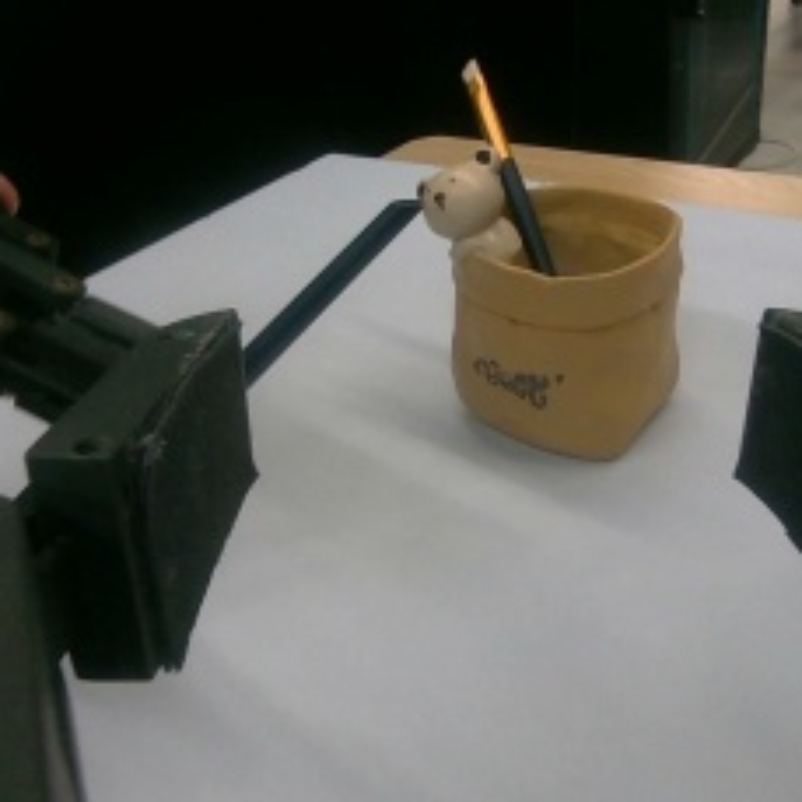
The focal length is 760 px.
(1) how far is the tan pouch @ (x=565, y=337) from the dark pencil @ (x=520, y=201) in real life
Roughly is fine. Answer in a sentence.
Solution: The distance separating the dark pencil @ (x=520, y=201) and the tan pouch @ (x=565, y=337) is roughly 61 mm.
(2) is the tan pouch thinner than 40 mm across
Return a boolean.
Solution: false
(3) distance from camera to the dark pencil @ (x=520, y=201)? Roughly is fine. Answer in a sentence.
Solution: Along the camera's viewing axis, the dark pencil @ (x=520, y=201) is 275 mm out.
